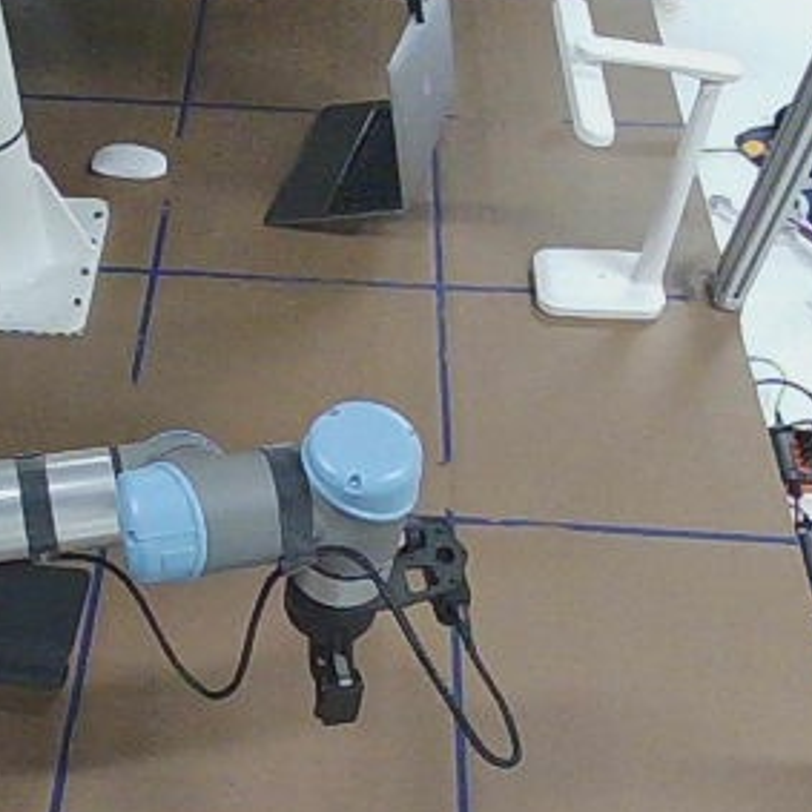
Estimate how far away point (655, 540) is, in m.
1.224
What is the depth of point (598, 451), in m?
1.299
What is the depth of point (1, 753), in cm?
107.0
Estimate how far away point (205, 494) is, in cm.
65.2
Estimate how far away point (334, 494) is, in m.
0.655
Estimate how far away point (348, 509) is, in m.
0.659
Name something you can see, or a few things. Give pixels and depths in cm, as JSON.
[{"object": "aluminium frame post", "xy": [767, 216], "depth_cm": 131.7}]
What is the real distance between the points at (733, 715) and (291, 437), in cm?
58.4
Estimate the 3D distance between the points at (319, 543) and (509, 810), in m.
0.490
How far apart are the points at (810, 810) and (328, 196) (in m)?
1.004
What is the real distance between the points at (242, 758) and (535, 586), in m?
0.389
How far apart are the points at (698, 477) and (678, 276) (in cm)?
34.9
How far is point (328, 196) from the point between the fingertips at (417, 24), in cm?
25.2
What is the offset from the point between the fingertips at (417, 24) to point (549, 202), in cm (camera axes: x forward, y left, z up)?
18.4, -22.5, -17.5
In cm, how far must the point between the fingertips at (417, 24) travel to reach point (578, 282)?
40.1
